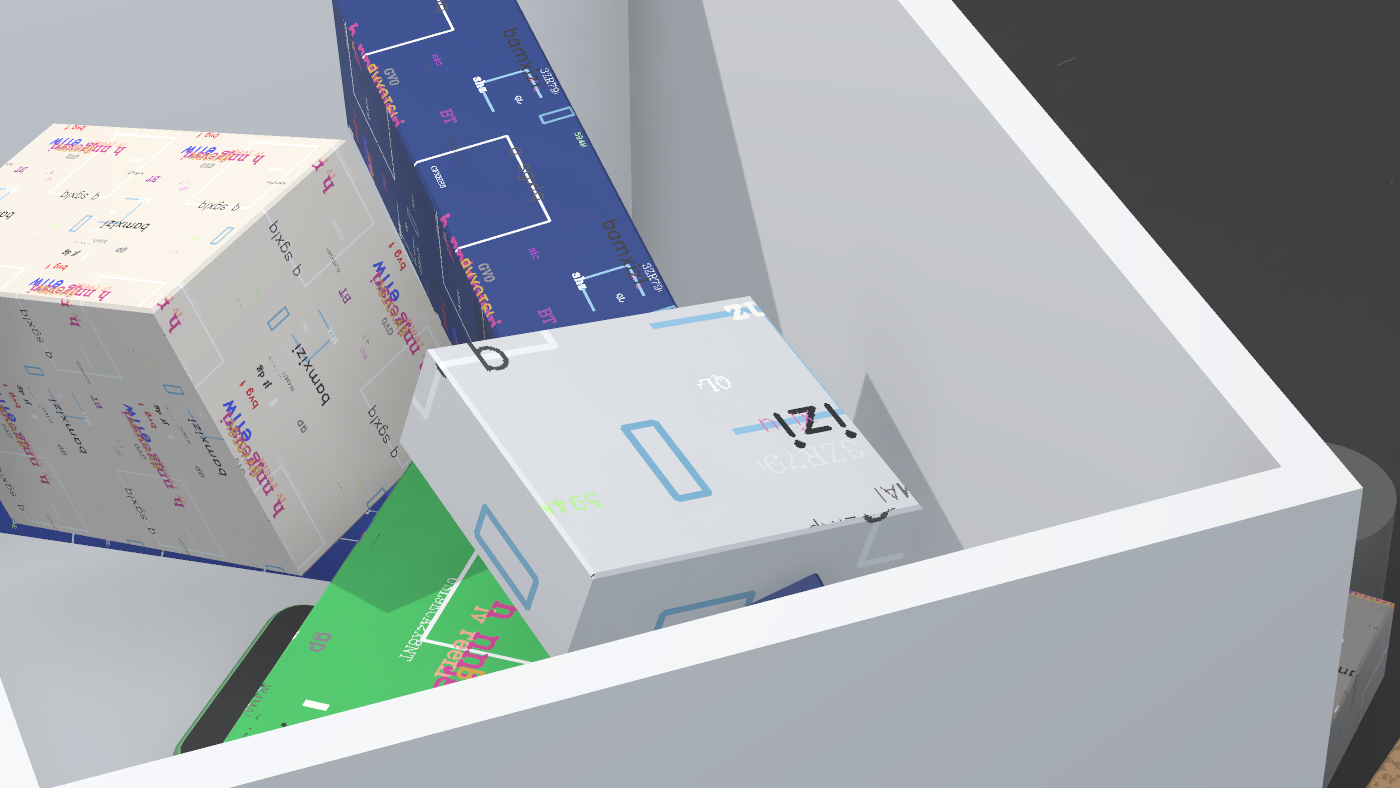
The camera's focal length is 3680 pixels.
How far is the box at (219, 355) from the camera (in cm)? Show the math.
Real size ~ 9.7 cm
Edges: (209, 558), (232, 134)
Size in the image = sqrt((232 - 209)**2 + (558 - 134)**2) = 425 px
Depth = focal length * real size / size in the image = 3680 * 9.7 / 425 = 84.0 cm
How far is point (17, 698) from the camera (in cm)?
96.3
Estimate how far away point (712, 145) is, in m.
0.98
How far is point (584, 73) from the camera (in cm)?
102.7
